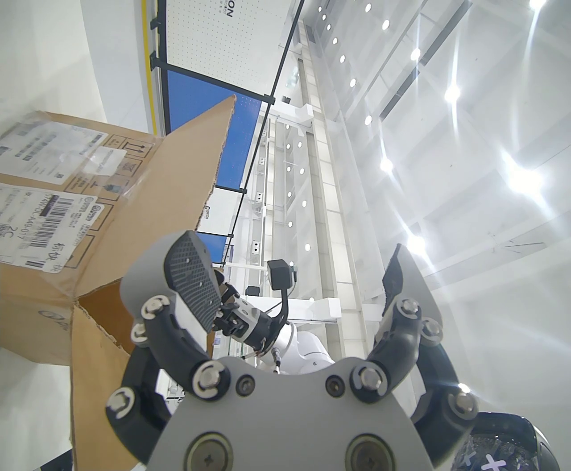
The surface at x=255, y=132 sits 292 centimetres from the camera.
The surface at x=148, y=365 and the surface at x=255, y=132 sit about 324 centimetres from each other.
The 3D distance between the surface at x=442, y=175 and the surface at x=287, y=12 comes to 373 centimetres.
